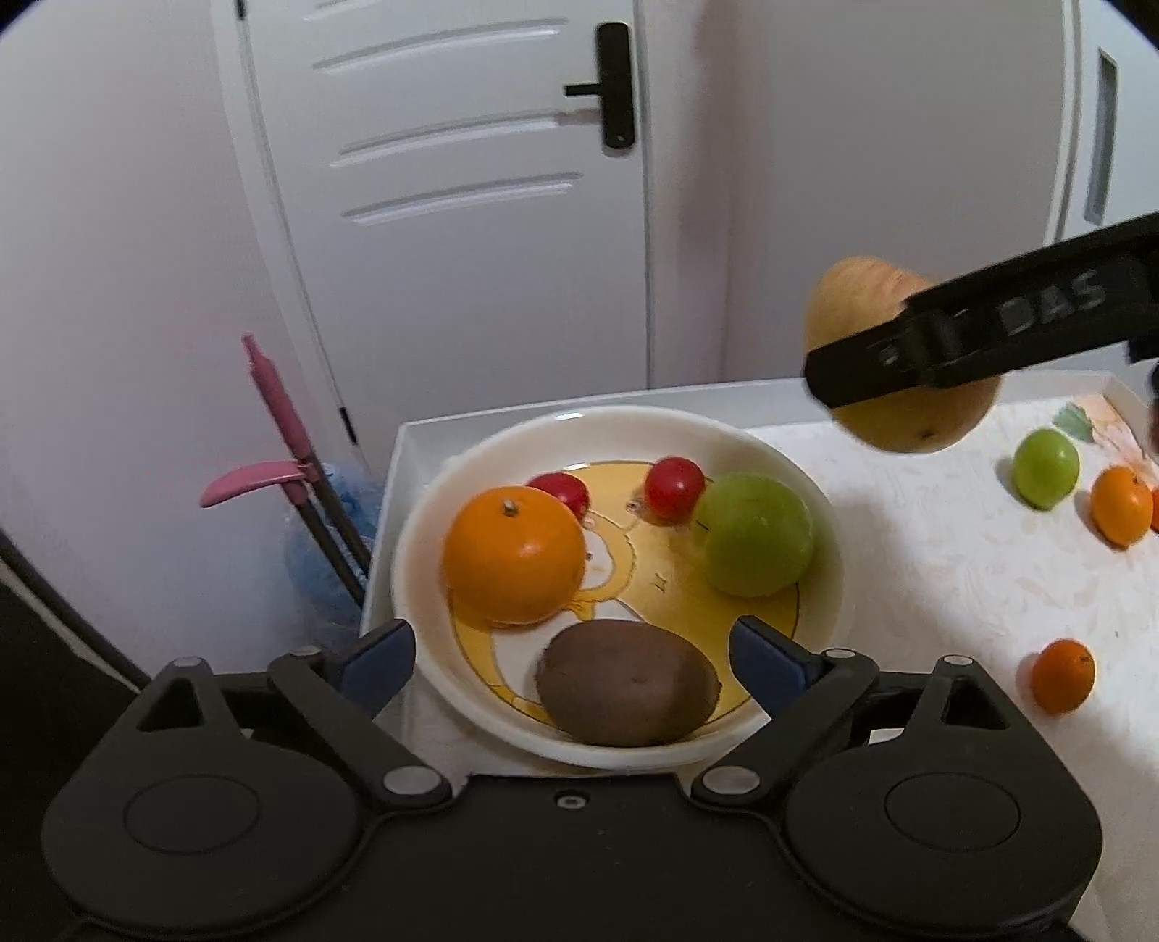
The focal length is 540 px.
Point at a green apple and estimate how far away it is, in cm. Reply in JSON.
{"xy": [758, 535], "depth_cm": 20.3}
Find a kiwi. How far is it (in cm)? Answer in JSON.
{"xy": [629, 683], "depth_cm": 17.1}
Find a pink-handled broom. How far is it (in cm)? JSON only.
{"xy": [279, 402], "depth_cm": 36.6}
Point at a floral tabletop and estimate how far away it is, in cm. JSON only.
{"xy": [942, 551], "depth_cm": 24.8}
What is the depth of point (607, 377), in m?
1.279
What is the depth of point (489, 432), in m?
0.301
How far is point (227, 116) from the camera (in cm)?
68.9
